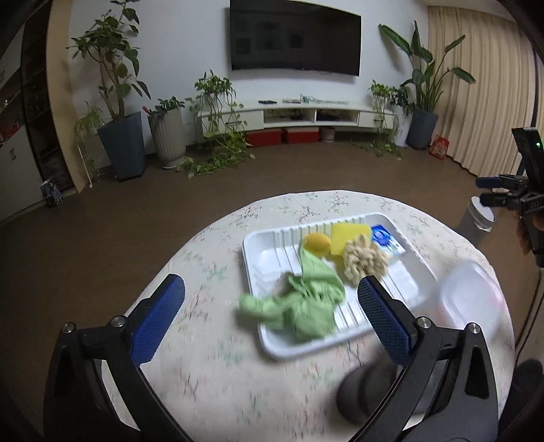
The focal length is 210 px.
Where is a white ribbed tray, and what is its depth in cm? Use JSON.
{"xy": [268, 265], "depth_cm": 31.1}
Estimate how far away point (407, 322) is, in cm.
6.2
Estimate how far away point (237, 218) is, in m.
0.396
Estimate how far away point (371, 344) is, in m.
0.205
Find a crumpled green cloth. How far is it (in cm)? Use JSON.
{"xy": [303, 306], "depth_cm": 19.9}
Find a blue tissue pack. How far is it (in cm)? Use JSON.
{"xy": [386, 240], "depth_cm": 30.9}
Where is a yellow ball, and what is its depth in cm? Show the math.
Pixel: (318, 243)
Opposite edges: (306, 235), (330, 251)
Span in the image = √((330 − 306)² + (251 − 235)²) = 29 px
Real span ≈ 4.4 cm
Depth = focal length × real span / span in the image = 210 × 4.4 / 29 = 31.9 cm
